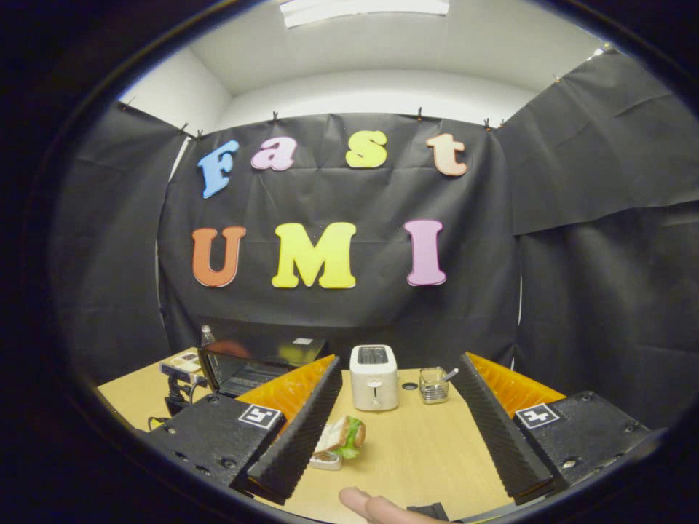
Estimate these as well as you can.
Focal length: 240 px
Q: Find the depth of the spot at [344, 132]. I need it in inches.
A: 41.3 in
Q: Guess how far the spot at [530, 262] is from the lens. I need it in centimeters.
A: 78.3 cm
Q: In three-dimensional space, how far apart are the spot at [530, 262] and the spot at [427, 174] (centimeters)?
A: 65.3 cm
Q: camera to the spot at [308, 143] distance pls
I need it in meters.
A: 1.044 m
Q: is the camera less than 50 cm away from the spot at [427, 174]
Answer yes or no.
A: no
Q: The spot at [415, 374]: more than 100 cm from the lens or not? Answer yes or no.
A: no
